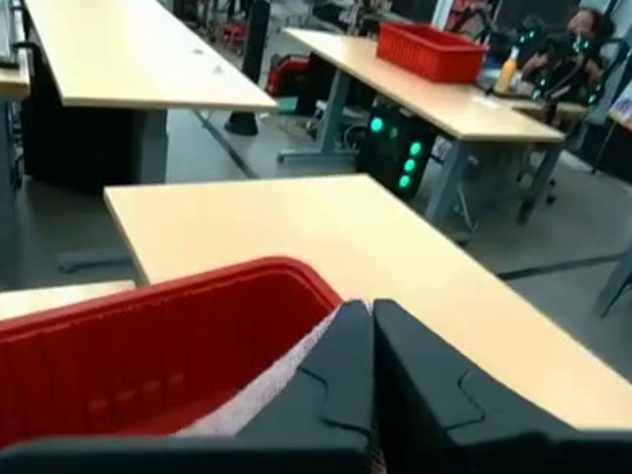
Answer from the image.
Query: How far away does the spot at 337,390 sit from the point where this was shot?
Result: roughly 0.07 meters
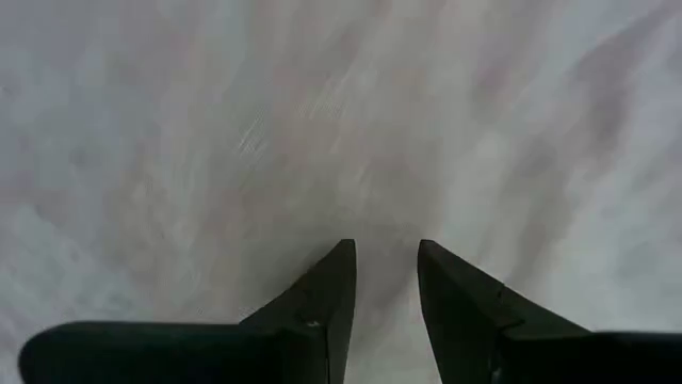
Query: How far away does the spot at 508,296 sit from the point where this was shot?
Result: roughly 0.07 meters
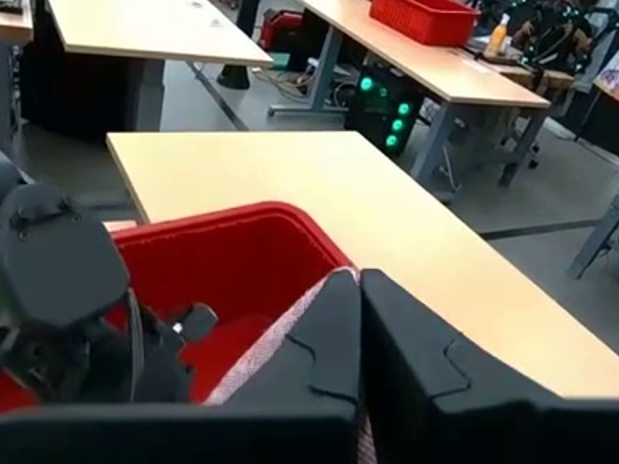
Query: How far away does the spot at 475,104 sit from the point where this was shot?
Result: roughly 2.82 meters
